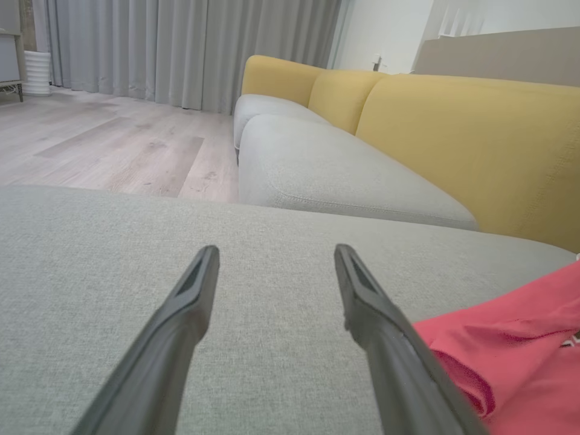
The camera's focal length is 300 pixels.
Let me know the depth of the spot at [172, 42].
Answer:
3080 mm.
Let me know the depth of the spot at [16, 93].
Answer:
2368 mm.
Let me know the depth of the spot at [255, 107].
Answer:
1796 mm.
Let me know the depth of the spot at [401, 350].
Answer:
69 mm.
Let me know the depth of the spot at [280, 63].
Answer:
2607 mm.
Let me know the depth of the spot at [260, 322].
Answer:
221 mm.
